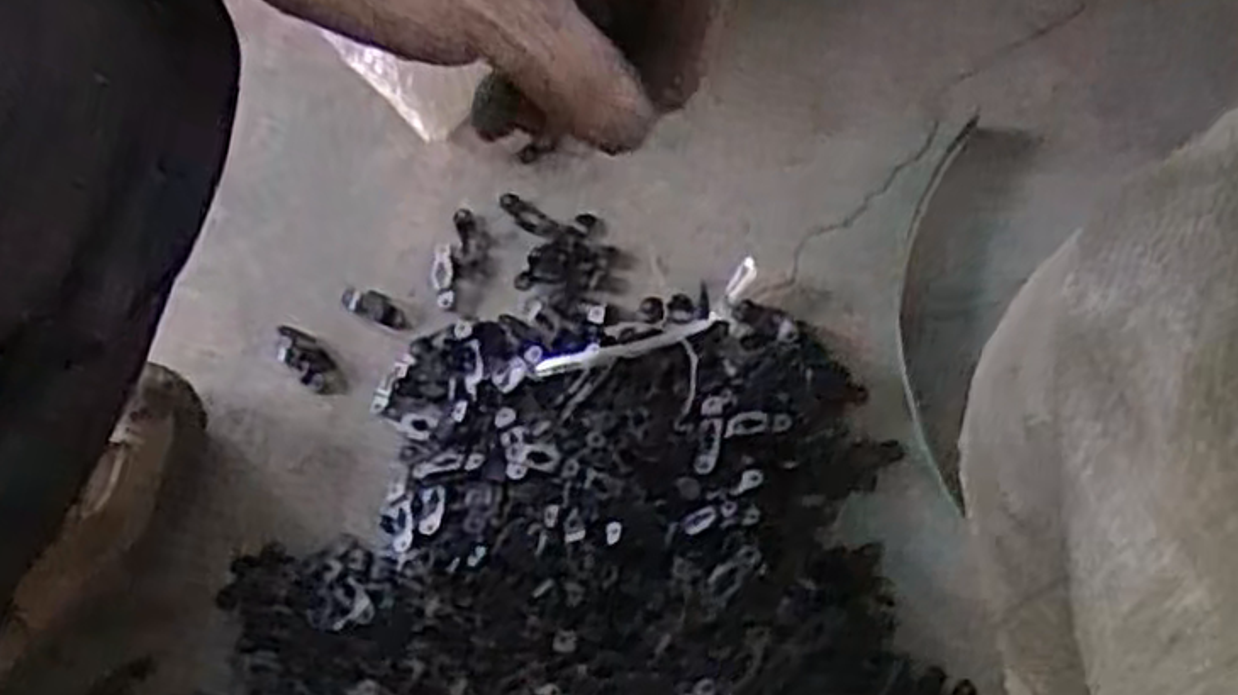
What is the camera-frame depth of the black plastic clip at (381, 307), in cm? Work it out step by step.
Edges: (341, 298), (413, 326)
Physical size across the line of sight ~ 4.7 cm
Size in the image = sqrt((413 - 341)**2 + (326 - 298)**2) = 77 px
Focal length ~ 1180 px
Distance = focal length * physical size / size in the image = 1180 * 4.7 / 77 = 72.0 cm
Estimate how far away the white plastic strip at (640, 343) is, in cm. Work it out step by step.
Edges: (536, 378), (757, 266)
Physical size across the line of sight ~ 14.4 cm
Size in the image = sqrt((757 - 536)**2 + (378 - 266)**2) = 248 px
Distance = focal length * physical size / size in the image = 1180 * 14.4 / 248 = 68.5 cm
